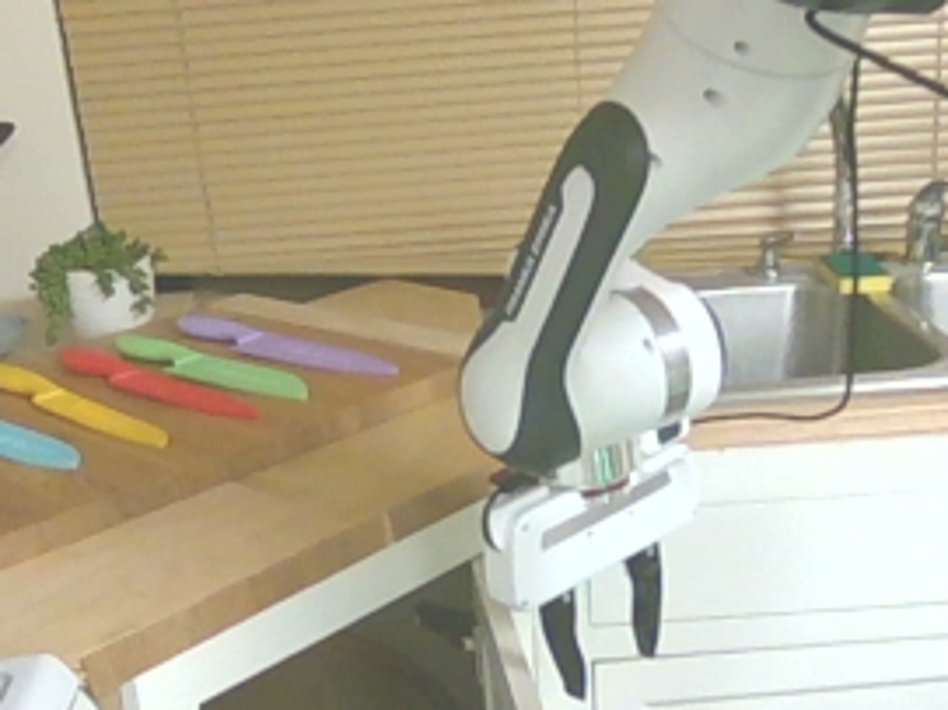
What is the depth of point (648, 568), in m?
1.08
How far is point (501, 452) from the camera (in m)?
0.87
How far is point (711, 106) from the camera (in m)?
0.72
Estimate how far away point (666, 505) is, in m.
1.07
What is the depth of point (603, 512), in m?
1.03
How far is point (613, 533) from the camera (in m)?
1.04
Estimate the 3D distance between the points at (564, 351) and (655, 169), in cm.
12.8
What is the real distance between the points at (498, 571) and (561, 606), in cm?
6.6
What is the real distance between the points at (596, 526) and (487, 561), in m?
0.09
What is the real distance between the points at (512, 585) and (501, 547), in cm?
2.9
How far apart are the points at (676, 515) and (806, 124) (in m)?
0.41
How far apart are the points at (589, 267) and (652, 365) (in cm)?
12.2
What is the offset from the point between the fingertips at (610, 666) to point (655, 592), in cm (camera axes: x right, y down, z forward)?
3.6, -5.8, 0.2
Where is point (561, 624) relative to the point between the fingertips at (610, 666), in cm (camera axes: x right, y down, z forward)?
-4.3, -4.0, -6.0
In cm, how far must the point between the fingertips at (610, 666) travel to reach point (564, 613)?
8.6
